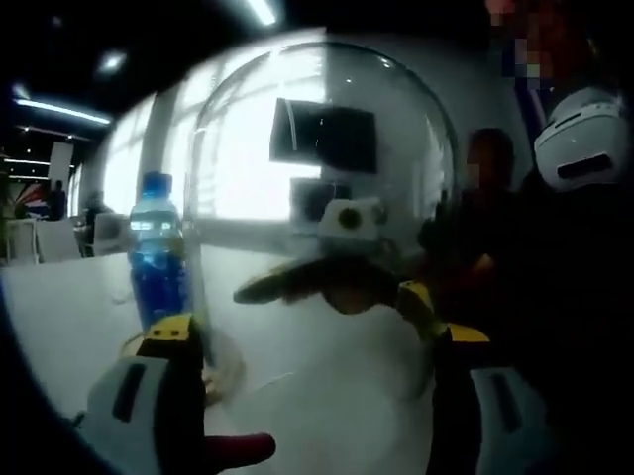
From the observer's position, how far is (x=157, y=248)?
0.153m

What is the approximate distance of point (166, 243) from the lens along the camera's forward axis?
16.1 centimetres

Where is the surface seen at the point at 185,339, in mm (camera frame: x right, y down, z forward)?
(-60, 47, 68)

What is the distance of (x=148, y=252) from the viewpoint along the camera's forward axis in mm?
147

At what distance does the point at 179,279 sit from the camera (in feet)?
0.586

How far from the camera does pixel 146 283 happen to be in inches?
5.76

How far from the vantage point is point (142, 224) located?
142 mm

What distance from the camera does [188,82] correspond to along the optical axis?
1661 mm

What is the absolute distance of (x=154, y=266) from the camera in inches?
5.95

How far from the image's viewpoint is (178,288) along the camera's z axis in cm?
17.6
